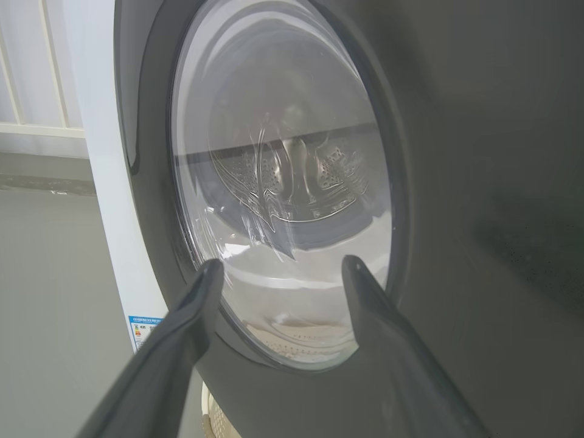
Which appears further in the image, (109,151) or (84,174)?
(84,174)

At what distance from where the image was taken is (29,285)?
0.74m

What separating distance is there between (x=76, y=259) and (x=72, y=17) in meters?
0.73

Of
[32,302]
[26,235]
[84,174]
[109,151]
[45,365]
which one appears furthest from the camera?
[84,174]

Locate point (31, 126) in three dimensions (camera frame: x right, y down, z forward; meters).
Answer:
(-0.969, -0.343, 1.082)

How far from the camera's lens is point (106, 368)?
58.2 cm

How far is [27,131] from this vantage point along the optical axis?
42.75 inches

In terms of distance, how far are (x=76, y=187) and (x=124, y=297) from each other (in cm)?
88.0

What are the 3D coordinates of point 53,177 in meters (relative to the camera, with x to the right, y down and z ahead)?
(-0.900, -0.155, 1.115)

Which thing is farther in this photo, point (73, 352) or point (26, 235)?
point (26, 235)

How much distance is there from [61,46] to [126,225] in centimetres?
91.6

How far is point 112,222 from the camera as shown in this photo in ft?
1.44

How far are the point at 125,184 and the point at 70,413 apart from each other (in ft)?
1.37

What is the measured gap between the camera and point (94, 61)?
330 mm

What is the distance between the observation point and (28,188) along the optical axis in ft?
3.71

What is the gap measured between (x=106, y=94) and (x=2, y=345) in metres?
0.60

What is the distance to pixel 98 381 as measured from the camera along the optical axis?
0.56 m

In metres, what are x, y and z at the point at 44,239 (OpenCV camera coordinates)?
(-0.746, 0.064, 0.893)

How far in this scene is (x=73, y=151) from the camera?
121.4 cm

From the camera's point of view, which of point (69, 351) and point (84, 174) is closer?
point (69, 351)

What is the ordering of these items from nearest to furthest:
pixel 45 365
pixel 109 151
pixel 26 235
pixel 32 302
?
pixel 109 151 < pixel 45 365 < pixel 32 302 < pixel 26 235

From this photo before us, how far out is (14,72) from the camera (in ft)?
3.21

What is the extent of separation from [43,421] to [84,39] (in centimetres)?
58.9
